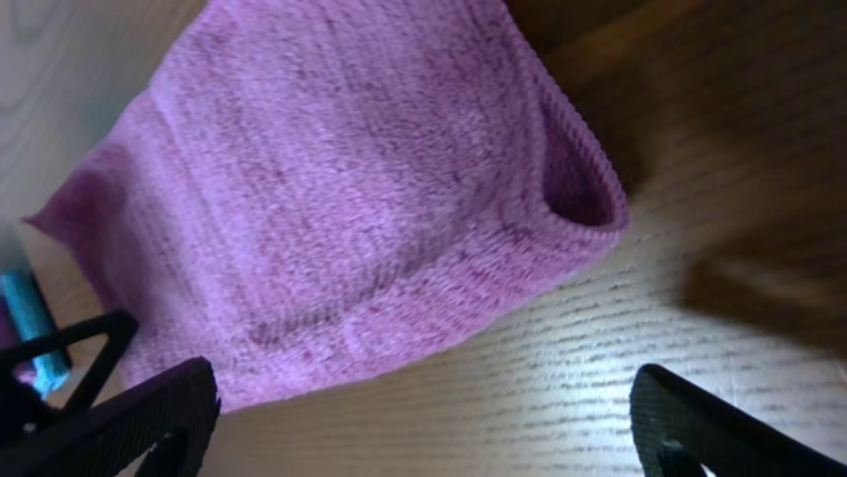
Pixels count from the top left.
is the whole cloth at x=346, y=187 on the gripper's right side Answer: no
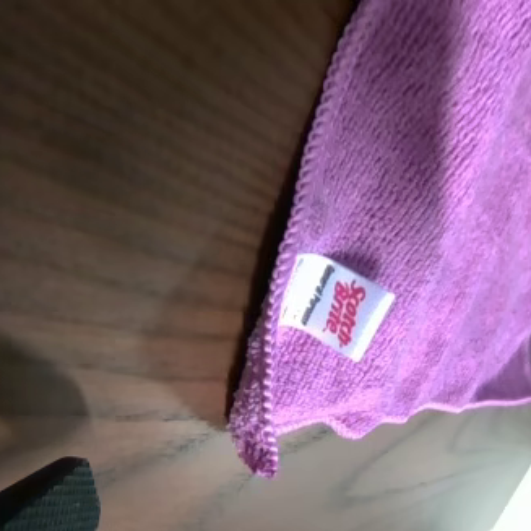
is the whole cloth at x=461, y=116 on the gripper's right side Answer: yes
